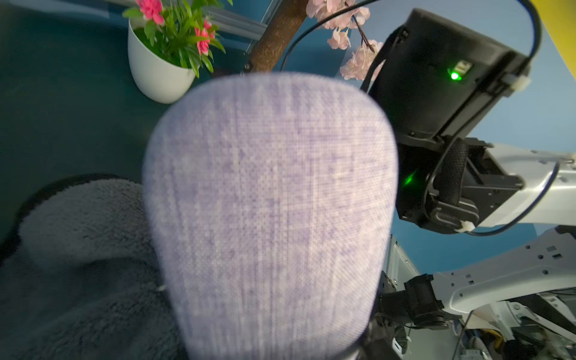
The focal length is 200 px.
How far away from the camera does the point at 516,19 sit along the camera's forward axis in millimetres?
394

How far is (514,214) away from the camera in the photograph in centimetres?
17.3

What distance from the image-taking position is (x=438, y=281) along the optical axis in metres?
0.344

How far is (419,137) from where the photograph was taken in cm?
14.6

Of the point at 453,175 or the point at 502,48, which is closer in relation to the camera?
the point at 502,48

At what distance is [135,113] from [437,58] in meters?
0.359

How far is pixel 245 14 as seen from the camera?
0.482 metres

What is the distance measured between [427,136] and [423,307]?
33.7 cm

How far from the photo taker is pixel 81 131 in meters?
0.244

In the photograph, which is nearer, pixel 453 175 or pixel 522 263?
pixel 453 175

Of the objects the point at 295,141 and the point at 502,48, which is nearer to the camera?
the point at 295,141

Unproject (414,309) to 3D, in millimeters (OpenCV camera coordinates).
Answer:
(229, 211, 357)

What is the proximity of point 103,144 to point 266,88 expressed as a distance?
30.6 centimetres

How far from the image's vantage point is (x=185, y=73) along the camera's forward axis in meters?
0.291

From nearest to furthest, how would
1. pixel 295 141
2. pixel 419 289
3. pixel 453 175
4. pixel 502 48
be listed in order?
pixel 295 141 < pixel 502 48 < pixel 453 175 < pixel 419 289

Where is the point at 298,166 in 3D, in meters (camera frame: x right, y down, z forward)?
(0.003, -0.004, 0.049)

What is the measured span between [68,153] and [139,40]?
0.165m

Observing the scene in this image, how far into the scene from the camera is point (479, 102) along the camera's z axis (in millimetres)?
129

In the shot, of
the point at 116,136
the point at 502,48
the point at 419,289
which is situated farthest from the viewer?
the point at 419,289

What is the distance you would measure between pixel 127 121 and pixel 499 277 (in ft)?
1.856

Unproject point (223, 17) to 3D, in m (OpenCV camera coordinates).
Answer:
(-0.143, -0.356, 0.463)

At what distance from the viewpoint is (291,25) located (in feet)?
1.162

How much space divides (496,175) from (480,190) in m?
0.026
